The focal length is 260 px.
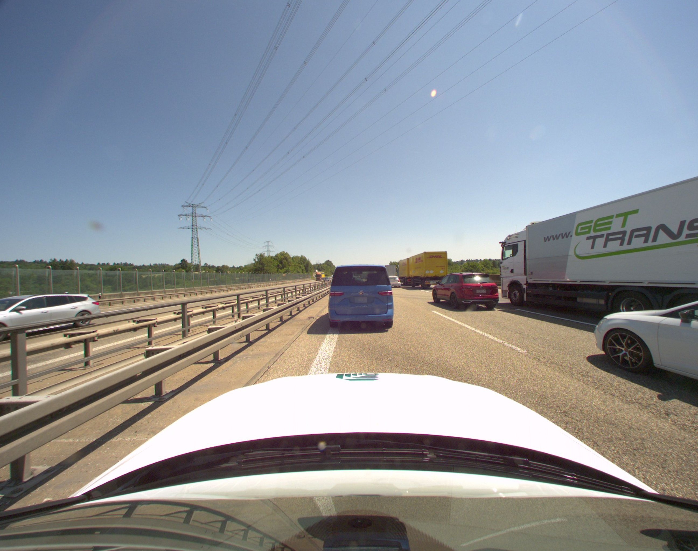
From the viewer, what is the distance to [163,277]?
1289 inches

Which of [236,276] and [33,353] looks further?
[236,276]

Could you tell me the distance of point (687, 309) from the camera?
3320 millimetres

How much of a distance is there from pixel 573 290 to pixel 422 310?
5814mm

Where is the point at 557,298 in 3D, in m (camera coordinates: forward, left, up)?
(10.32, -8.05, -0.95)

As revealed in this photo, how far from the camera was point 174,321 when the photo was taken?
711cm

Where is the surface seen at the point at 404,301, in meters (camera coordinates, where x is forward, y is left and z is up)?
(15.45, -2.97, -1.61)

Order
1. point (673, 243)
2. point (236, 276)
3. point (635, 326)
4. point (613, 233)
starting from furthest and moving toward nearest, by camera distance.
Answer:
1. point (236, 276)
2. point (613, 233)
3. point (673, 243)
4. point (635, 326)

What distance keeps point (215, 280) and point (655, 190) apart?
1952 inches

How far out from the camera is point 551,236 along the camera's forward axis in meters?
10.1

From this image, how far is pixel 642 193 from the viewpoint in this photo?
6.98 meters

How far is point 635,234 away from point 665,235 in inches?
26.2

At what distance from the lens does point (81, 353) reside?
598 cm

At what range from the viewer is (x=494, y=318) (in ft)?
29.3

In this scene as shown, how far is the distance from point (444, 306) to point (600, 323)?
8.13m

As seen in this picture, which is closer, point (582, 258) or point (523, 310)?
point (582, 258)

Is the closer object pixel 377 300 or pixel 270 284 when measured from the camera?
pixel 377 300

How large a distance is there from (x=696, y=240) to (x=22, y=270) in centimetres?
3417

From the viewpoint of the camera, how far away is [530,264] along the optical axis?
1133 cm

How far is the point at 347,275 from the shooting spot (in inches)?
302

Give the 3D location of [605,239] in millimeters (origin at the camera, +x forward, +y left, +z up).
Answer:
(8052, -7767, 1053)

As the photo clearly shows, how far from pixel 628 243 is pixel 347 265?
798cm

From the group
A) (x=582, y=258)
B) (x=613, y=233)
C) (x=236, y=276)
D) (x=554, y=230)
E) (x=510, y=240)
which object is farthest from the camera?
(x=236, y=276)
